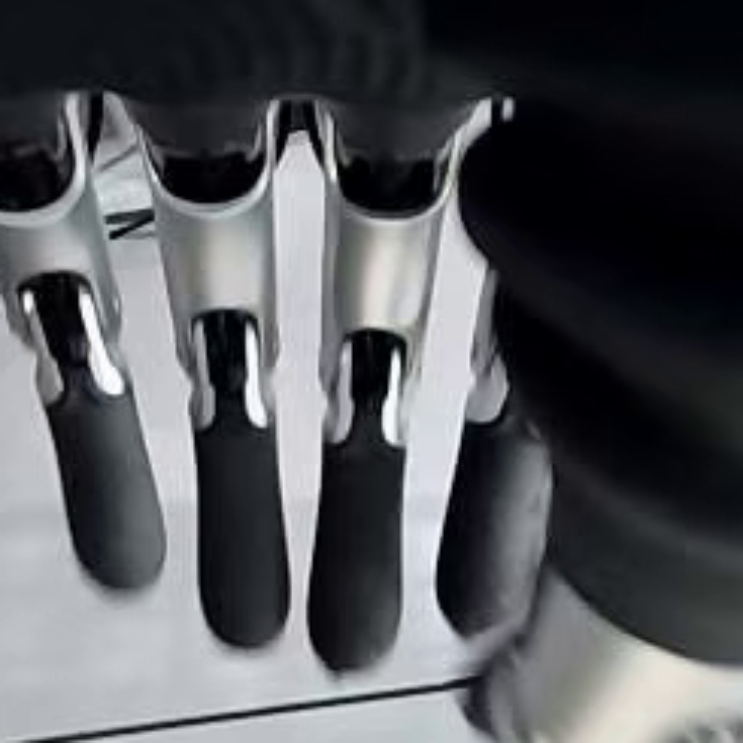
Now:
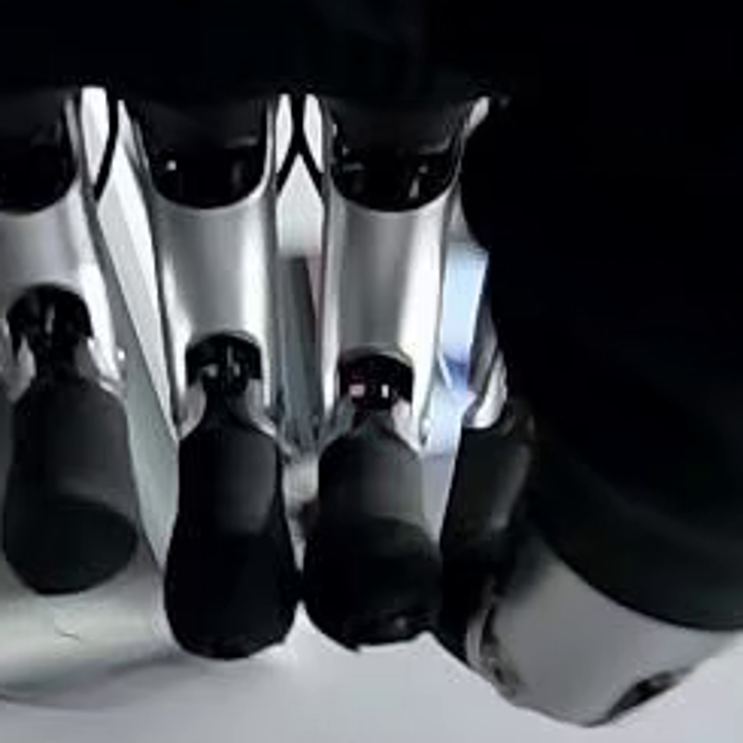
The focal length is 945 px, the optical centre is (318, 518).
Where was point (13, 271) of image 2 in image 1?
on the gripper
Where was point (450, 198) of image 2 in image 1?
on the gripper
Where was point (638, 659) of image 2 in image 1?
on the gripper
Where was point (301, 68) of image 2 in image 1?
on the gripper
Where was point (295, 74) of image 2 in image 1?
on the gripper
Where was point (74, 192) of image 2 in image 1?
on the gripper
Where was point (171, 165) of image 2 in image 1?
on the gripper
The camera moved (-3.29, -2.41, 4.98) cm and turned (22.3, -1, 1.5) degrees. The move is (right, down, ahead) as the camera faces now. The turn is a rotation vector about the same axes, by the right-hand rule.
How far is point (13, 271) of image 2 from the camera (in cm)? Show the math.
Same point in image 1: it moves with the camera, so can't triangulate
Estimated depth ≈ 12.6 cm
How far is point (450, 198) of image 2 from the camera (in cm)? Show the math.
Same point in image 1: it moves with the camera, so can't triangulate
Estimated depth ≈ 12.4 cm
